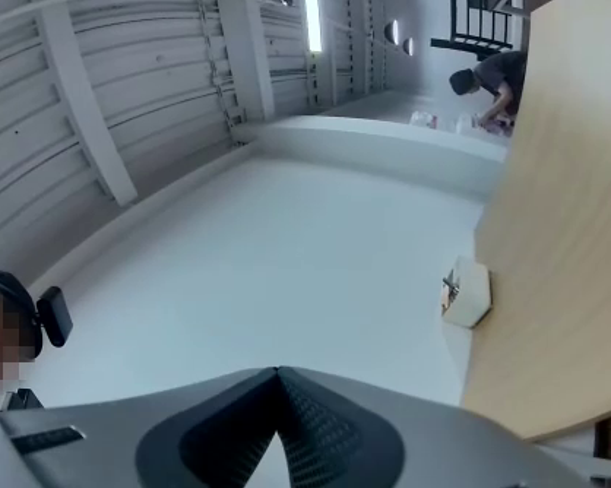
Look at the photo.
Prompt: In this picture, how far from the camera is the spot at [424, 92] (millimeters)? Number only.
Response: 4920

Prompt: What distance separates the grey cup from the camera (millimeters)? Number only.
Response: grey cup not visible

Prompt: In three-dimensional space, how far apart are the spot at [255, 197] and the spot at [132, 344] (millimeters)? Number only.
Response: 939

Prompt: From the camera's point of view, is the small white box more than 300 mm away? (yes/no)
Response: yes

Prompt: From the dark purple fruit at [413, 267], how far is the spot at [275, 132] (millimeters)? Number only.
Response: dark purple fruit not found

